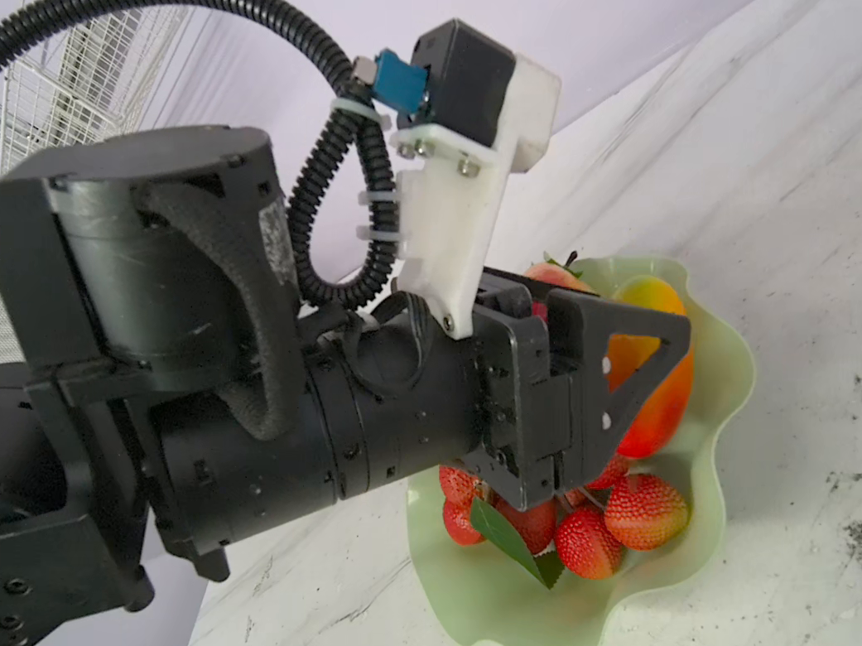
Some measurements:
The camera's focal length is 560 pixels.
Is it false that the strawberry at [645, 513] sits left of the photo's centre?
Yes.
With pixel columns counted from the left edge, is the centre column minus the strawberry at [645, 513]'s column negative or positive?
Negative.
